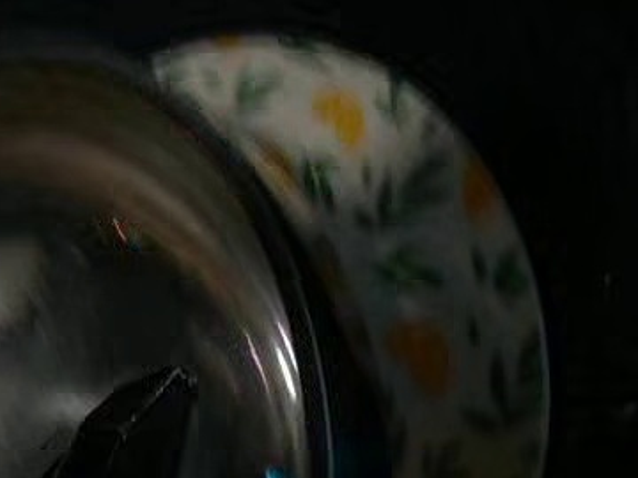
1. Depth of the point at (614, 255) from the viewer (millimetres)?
Maybe 142 millimetres.
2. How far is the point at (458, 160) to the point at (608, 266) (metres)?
About 0.037 metres.
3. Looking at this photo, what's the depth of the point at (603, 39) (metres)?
Approximately 0.152 metres.
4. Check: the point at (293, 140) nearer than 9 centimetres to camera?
nope
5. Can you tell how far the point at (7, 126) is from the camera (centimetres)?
That's 16.1 centimetres.
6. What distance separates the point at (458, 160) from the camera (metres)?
Close to 0.150 metres.
